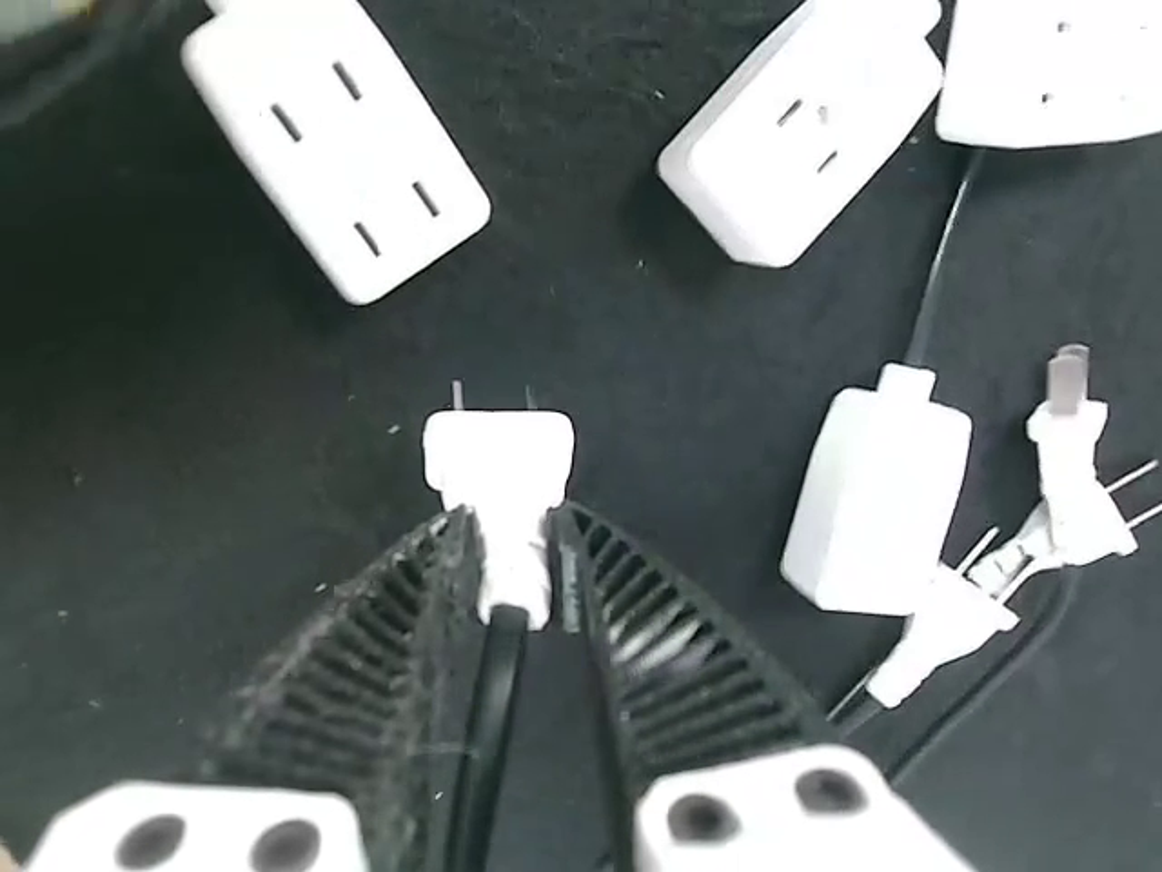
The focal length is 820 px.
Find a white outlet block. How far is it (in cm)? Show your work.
Location: (336, 146)
Edge pixels: (255, 175), (407, 73)
Apparent span = sqrt((407 - 255)**2 + (175 - 73)**2) = 183 px
Actual span ~ 3.0 cm
Distance from the camera = focal length * actual span / apparent span = 820 * 3.0 / 183 = 13.4 cm
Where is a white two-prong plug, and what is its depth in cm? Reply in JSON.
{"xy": [498, 458], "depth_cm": 13.3}
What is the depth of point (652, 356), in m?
0.179
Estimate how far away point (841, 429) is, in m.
0.189
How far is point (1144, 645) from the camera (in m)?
0.245
